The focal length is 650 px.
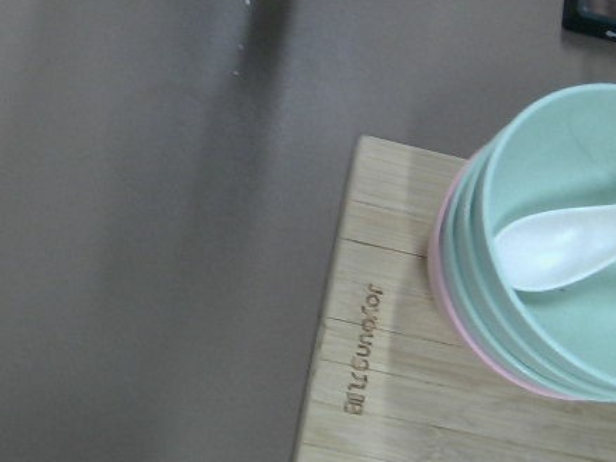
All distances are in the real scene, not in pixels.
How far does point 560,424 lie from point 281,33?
27.6 cm

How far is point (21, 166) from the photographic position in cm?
34.9

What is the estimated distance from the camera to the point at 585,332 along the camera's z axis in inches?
12.21

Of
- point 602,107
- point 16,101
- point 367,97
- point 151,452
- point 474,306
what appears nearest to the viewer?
point 474,306

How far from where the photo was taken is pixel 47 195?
34.8cm

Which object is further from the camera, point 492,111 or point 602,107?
point 492,111

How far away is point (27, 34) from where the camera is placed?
0.367 meters

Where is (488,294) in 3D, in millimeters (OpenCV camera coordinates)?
(74, 26, 269)

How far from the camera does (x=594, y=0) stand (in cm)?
43.4

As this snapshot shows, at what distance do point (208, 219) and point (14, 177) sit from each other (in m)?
0.108

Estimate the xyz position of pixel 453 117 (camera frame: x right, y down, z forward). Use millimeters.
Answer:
(88, -69, 402)

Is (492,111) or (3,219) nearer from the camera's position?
(3,219)

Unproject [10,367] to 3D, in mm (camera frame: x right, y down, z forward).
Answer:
(-154, 71, 325)

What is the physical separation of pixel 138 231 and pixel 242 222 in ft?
0.189

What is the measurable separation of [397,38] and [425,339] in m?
0.185

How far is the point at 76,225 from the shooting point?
1.139ft

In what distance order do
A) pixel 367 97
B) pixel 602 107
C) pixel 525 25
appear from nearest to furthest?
1. pixel 602 107
2. pixel 367 97
3. pixel 525 25

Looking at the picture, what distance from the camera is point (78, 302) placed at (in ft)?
1.110

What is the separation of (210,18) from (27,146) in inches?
5.14

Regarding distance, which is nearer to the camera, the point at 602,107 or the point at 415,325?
the point at 602,107

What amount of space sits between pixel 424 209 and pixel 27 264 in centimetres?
22.2

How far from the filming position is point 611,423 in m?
0.368

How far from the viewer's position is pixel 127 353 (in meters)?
0.337
